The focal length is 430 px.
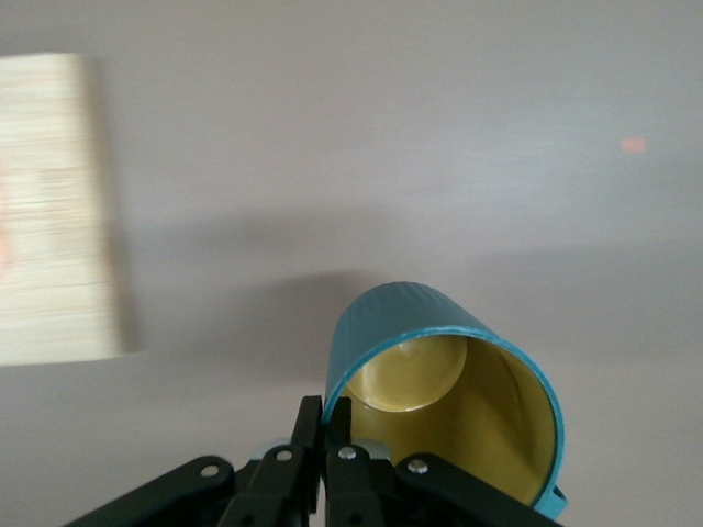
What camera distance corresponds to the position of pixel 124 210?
339mm

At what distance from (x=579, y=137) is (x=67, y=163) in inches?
15.28

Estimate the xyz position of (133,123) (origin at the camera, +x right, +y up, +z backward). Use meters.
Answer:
(-0.172, 0.111, -0.329)

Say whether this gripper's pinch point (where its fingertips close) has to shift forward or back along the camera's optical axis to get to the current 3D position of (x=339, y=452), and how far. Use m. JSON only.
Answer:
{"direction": "back", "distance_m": 0.046}

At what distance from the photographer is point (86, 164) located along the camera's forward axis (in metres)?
0.328

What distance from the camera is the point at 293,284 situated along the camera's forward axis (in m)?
0.340

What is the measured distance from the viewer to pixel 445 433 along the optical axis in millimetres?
208

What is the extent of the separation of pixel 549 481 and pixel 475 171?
22.9cm

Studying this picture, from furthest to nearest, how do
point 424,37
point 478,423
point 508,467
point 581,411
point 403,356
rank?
1. point 581,411
2. point 424,37
3. point 403,356
4. point 478,423
5. point 508,467

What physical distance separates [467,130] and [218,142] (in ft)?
0.626

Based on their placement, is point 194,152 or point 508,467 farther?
point 194,152

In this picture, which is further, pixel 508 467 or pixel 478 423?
pixel 478 423

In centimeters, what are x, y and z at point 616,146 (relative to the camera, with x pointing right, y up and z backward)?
(19.6, 8.9, -31.4)

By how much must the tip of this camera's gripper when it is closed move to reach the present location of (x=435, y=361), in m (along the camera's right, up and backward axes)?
(0.054, 0.008, -0.063)

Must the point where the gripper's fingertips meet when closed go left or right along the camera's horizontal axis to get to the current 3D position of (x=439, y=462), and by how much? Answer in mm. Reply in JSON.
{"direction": "right", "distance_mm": 33}

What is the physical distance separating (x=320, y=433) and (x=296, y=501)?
3.5 centimetres

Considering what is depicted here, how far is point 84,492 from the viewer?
373 mm

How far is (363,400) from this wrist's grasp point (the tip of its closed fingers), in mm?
68

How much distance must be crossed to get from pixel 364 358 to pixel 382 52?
0.846ft

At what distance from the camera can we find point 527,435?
0.545 ft

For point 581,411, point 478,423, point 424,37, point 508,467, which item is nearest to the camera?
point 508,467

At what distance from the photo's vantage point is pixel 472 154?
32.0 cm

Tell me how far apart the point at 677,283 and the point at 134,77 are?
1.471 feet

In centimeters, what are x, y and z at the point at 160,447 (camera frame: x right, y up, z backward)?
(-16.7, -15.7, -36.4)

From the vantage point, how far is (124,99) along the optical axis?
327 millimetres

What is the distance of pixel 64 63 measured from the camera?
0.316 m

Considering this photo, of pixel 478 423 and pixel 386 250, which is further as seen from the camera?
pixel 386 250
